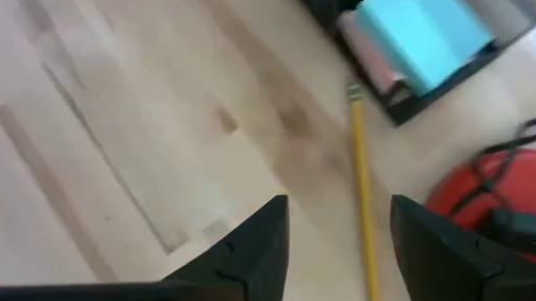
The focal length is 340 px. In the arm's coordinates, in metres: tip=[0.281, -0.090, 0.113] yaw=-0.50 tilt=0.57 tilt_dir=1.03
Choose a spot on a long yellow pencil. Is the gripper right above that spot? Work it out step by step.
Long yellow pencil: at (363, 210)
Spot straight below the gripper: (327, 215)
Error right in the image: about 0.024 m
Error up in the image: about 0.003 m
Image right, in the arm's axes = (cos(yaw), sin(yaw)) = (cos(-0.50), sin(-0.50)) = (0.878, -0.479)
Image up, in the arm's axes = (-sin(yaw), cos(yaw)) = (0.479, 0.878)
Move = error right * image right + error up * image up = 0.024 * (0.878, -0.479) + 0.003 * (0.479, 0.878) = (0.023, -0.009) m
New position = tip + move = (0.281, -0.090) + (0.023, -0.009) = (0.304, -0.099) m
Distance to move = sqrt(0.023^2 + (-0.009)^2) = 0.025 m
Lined up (within 0.02 m)? 0.025 >= 0.02, so no
